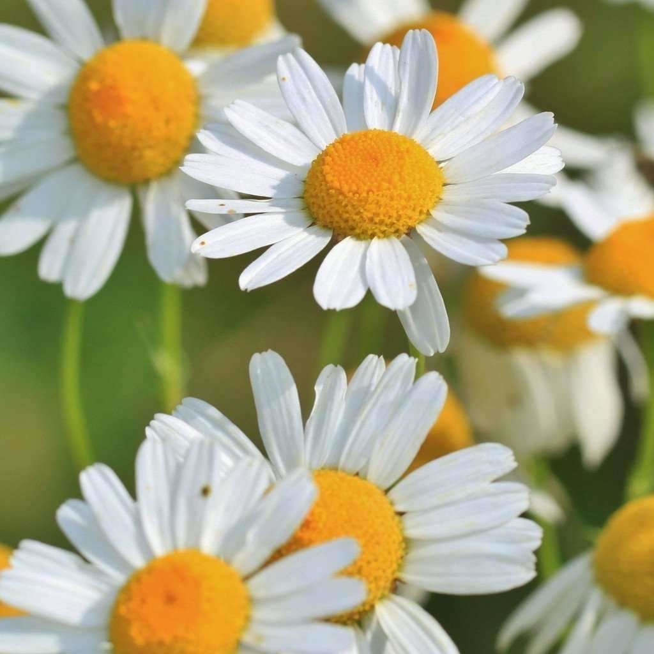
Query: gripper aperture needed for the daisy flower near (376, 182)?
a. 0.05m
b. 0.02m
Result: b. 0.02m
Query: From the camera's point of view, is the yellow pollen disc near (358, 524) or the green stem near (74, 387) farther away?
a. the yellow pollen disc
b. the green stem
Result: b. the green stem
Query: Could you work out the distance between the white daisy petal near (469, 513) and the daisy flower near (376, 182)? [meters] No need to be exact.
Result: 0.02m.
